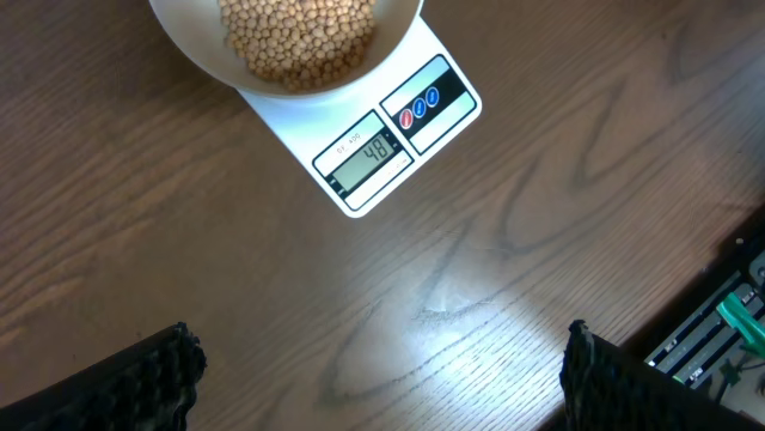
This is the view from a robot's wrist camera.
The lateral correction needed for the scale at (445, 117) is to the right.
Along where the gripper points, the separation between its tips and the scale at (445, 117) is 10.2 inches.
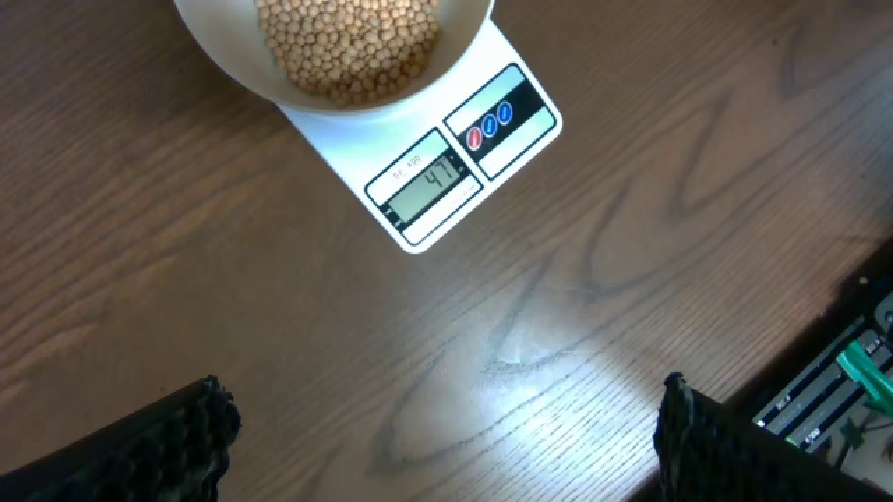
The lateral correction needed for the small white rectangular scale at (328, 133) is to the left.
Along where the gripper points, the separation between its tips and the small white rectangular scale at (328, 133) is 9.4 inches.
